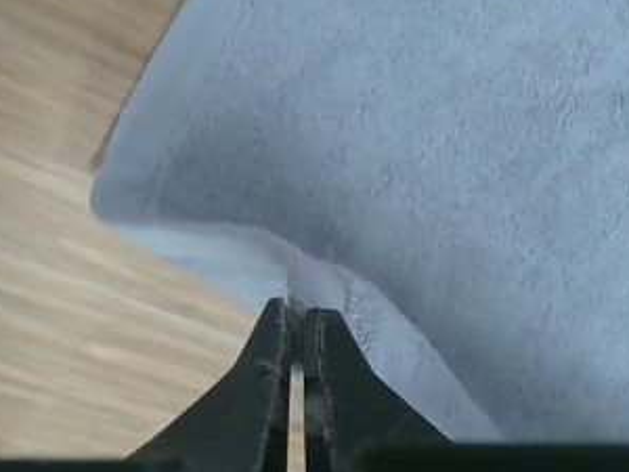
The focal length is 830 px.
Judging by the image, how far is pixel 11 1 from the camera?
0.687 feet

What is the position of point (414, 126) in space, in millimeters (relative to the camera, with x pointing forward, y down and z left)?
(251, -33, -30)

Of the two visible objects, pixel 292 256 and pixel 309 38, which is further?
pixel 292 256

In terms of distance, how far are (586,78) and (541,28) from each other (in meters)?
0.03

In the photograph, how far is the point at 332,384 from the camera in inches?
4.00

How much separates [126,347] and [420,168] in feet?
0.35

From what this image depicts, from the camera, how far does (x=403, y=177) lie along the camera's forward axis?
258 mm

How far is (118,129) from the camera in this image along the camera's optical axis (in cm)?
23.0

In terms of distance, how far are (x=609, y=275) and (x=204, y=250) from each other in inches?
5.76

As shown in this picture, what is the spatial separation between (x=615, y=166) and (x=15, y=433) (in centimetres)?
21.5

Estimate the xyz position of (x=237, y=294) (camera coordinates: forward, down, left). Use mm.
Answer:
(262, 18, 24)

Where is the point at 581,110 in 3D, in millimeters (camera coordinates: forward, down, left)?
(261, -40, -85)

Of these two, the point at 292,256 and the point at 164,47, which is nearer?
the point at 164,47

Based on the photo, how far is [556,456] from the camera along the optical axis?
3.5cm

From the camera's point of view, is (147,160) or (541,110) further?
(541,110)

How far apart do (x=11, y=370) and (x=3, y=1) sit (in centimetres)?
11.2

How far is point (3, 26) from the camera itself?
8.32 inches

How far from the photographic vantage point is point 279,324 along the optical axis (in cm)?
12.8

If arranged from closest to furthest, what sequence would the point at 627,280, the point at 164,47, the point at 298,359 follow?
the point at 298,359
the point at 164,47
the point at 627,280

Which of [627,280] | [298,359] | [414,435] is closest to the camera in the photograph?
[414,435]

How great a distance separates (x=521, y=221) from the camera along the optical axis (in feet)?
0.91

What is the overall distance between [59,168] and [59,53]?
0.03 m

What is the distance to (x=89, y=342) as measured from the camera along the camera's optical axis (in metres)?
0.26
